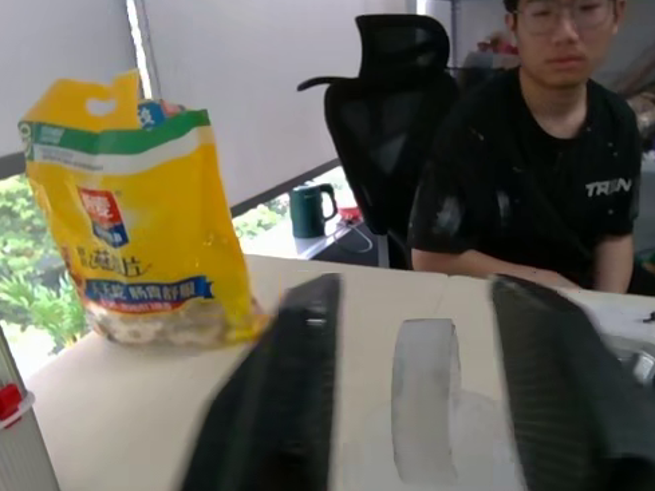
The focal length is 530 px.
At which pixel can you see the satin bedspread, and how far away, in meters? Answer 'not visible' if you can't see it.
not visible
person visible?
Yes
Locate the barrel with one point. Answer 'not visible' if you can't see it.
not visible
